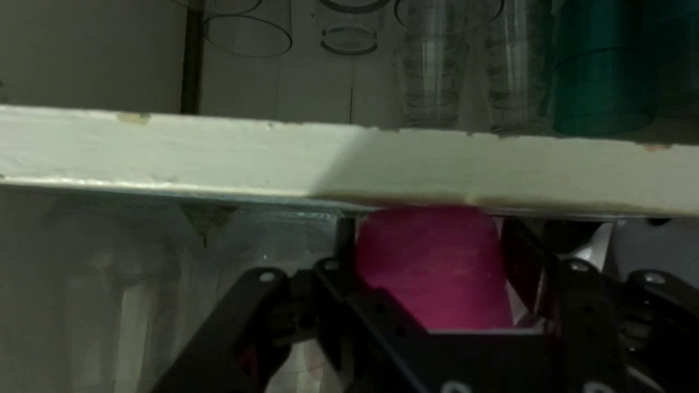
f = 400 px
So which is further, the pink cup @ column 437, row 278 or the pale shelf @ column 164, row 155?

The pink cup.

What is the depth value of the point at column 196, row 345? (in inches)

3.5 in.

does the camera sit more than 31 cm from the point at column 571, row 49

Yes.

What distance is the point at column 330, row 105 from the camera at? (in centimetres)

42.5 cm.

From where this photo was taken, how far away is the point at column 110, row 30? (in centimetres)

26.9 cm.

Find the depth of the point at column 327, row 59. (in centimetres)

42.0 cm.

